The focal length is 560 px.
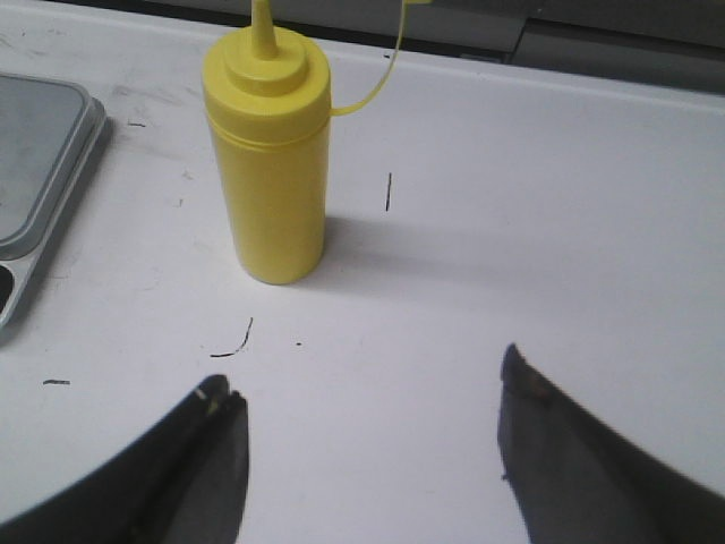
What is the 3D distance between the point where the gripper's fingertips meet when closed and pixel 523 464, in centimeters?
3.1

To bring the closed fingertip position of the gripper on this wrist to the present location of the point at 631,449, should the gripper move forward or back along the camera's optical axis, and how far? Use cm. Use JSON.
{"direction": "back", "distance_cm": 3.6}

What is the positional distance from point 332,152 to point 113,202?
169 millimetres

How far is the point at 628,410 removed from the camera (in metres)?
0.361

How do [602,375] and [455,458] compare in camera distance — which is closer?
[455,458]

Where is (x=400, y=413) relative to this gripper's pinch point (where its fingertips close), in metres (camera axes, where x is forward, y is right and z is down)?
(0.232, 0.023, 0.064)

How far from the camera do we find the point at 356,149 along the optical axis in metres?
0.457

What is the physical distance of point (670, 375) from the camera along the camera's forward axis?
1.232 feet

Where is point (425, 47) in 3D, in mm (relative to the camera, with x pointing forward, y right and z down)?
(523, 62, -197)

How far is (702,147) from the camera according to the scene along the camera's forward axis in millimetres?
488

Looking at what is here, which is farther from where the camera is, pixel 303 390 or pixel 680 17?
pixel 680 17

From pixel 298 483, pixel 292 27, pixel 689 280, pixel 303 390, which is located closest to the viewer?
pixel 298 483

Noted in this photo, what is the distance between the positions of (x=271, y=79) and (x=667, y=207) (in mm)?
352

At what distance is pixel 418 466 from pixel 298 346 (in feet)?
0.346

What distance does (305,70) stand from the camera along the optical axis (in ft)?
0.847

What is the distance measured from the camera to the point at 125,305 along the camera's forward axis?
37.0 centimetres

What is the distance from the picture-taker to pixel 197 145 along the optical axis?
444mm

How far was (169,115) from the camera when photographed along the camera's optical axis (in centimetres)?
45.6

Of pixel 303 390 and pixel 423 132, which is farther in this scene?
pixel 423 132

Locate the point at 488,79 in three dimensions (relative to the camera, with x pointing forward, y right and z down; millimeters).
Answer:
(509, 118, -163)

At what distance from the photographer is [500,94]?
0.502 m

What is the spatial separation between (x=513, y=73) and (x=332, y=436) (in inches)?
14.32

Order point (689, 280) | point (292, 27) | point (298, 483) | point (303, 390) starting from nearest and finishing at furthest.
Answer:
point (298, 483) → point (303, 390) → point (689, 280) → point (292, 27)

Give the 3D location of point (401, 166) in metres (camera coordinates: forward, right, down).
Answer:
(0.452, 0.034, -0.075)

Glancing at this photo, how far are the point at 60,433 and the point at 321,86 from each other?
9.75 inches

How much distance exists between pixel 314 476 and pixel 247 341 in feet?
0.311

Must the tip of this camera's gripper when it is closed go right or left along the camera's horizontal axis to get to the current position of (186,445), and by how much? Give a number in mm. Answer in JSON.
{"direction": "left", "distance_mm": 29}
